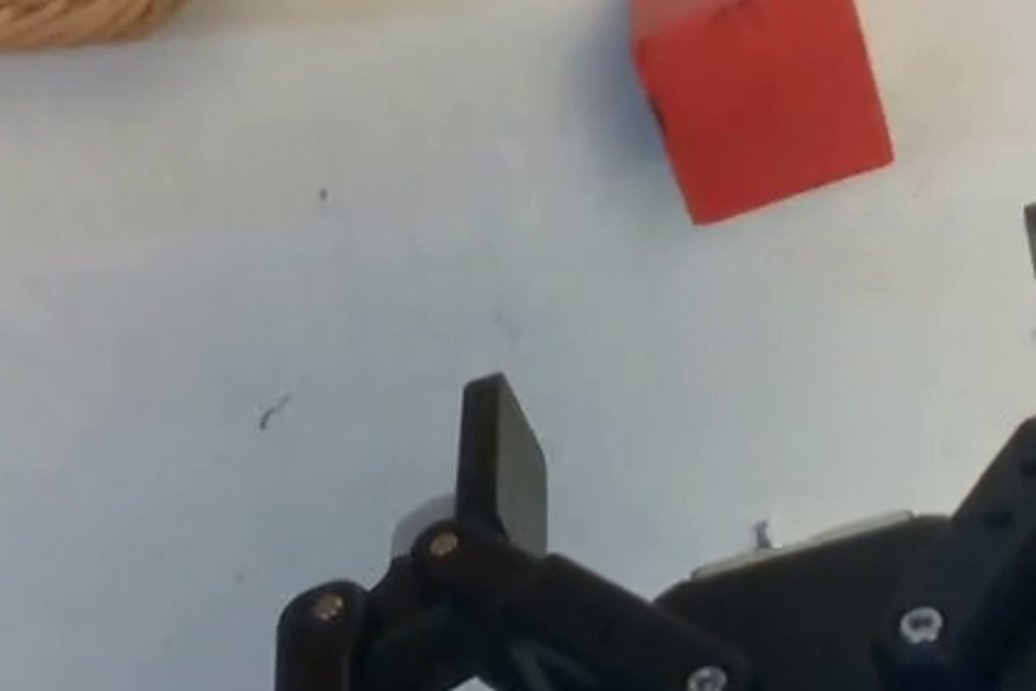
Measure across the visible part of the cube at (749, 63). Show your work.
True size ≈ 4.8 cm
Edges: (647, 98), (860, 27)
Size in pixels = √((860 - 647)² + (98 - 27)²) = 225 px
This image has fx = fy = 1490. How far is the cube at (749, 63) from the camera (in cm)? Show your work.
Depth = focal length · true size / size in pixels = 1490 · 4.8 / 225 = 31.8 cm
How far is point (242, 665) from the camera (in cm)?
51.9
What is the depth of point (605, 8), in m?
0.375
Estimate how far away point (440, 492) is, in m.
0.469
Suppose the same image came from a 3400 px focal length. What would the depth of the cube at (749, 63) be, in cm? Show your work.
Depth = focal length · true size / size in pixels = 3400 · 4.8 / 225 = 72.5 cm
